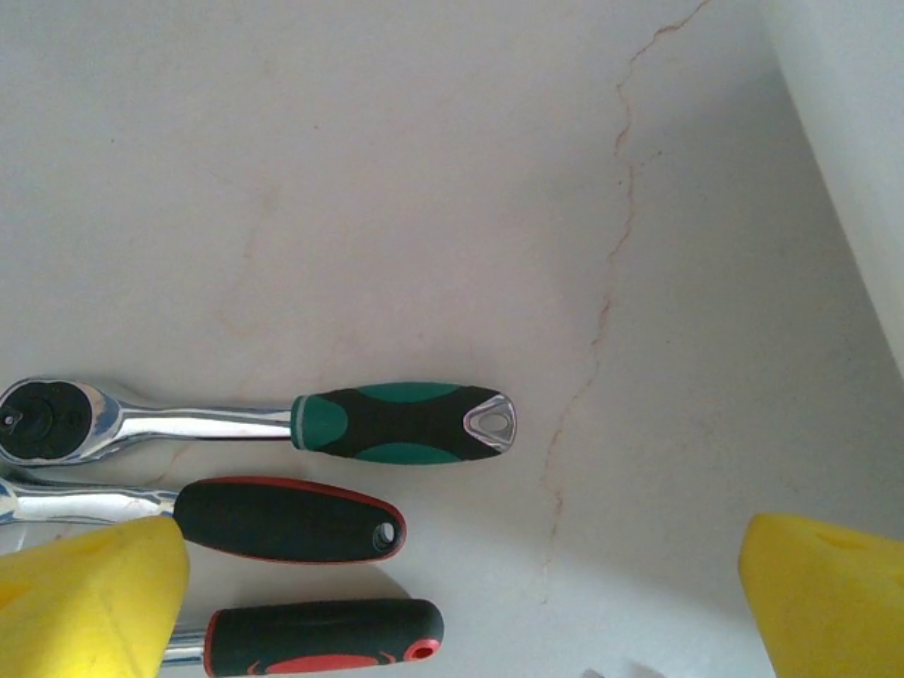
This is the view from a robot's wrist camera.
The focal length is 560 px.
The distance separating the wrench seen at 212,420 from the fingertips is 10.7 cm.
